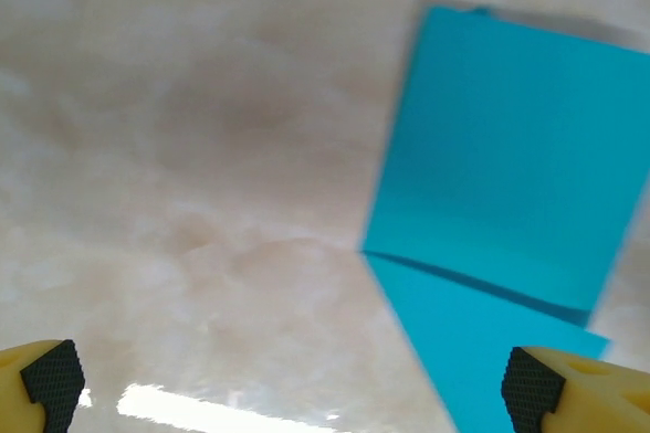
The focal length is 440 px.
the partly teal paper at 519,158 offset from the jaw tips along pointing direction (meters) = 0.102
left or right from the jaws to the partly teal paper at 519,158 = right
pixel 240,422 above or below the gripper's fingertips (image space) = below
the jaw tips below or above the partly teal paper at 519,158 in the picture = below
